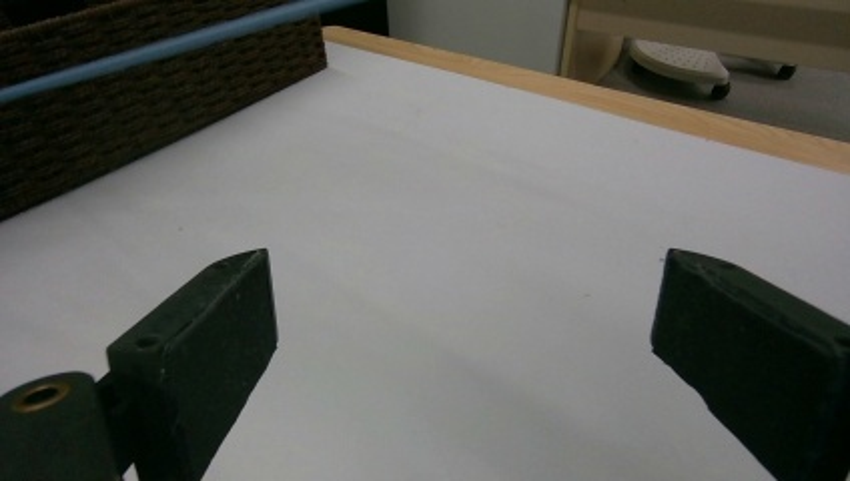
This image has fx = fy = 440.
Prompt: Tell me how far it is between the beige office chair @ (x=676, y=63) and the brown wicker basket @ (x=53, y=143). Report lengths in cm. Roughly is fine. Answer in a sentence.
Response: The vector from the beige office chair @ (x=676, y=63) to the brown wicker basket @ (x=53, y=143) has a length of 176 centimeters.

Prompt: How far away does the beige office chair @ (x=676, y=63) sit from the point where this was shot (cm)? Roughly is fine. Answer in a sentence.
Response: In this image, the depth of the beige office chair @ (x=676, y=63) is roughly 152 centimeters.

